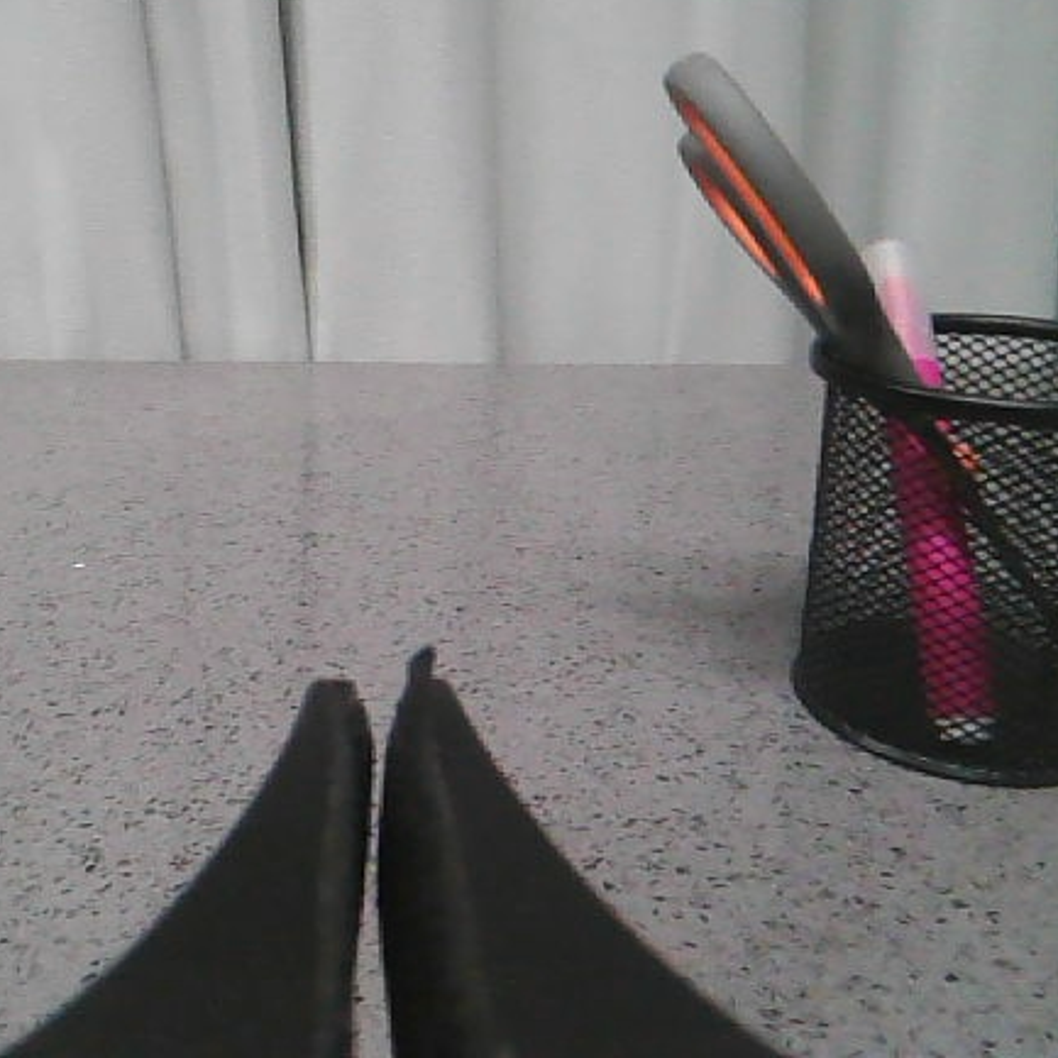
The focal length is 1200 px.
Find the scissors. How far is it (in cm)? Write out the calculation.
Location: (766, 201)
Endpoints: (670, 72), (905, 385)
Size in pixels = √((905 − 670)² + (385 − 72)²) = 391 px
True size ≈ 9.1 cm
Depth = focal length × true size / size in pixels = 1200 × 9.1 / 391 = 27.9 cm
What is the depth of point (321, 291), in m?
0.661
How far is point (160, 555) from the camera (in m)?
0.427
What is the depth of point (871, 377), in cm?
28.0
